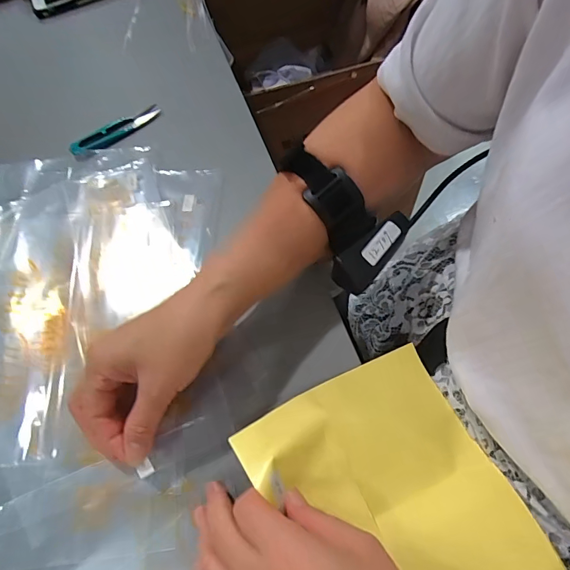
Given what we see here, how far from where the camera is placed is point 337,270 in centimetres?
31.4

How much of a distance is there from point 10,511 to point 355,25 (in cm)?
96.1

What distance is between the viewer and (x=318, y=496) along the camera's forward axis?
278 mm

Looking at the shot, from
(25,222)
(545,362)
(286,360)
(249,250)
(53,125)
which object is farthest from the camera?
(53,125)

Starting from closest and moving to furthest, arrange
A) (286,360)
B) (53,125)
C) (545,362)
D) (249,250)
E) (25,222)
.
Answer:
(545,362) → (249,250) → (286,360) → (25,222) → (53,125)

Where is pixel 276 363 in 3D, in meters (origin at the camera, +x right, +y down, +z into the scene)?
(-0.007, 0.064, 0.335)

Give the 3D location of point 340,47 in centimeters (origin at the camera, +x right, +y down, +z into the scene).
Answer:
(13.4, -57.6, 100.3)

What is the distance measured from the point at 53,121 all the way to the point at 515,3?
0.597 meters

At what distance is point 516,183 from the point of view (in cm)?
20.6

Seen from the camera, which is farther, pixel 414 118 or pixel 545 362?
pixel 414 118

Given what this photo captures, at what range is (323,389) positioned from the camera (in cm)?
31.5

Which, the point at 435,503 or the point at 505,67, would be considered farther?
the point at 435,503

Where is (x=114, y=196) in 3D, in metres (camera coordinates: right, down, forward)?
(-0.168, -0.088, 0.408)

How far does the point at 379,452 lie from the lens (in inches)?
11.63

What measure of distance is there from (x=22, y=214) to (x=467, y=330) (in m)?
0.409

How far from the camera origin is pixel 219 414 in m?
0.320

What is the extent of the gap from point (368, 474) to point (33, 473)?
0.818ft

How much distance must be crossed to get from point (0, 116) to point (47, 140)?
62 millimetres

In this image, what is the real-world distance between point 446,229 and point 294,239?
18.2cm

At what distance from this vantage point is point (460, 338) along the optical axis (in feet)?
0.892

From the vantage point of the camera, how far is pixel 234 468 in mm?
303

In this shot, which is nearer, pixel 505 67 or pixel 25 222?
pixel 505 67

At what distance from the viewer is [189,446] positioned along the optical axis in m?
0.314
